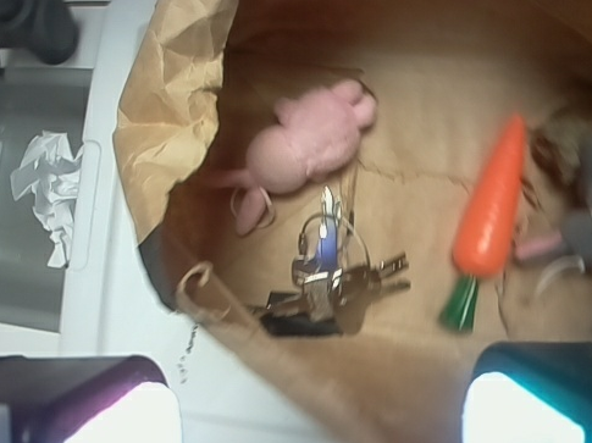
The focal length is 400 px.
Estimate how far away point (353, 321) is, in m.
0.237
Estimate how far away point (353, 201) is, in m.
0.242
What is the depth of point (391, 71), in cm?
24.6
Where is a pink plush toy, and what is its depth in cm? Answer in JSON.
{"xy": [315, 142], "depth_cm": 21.1}
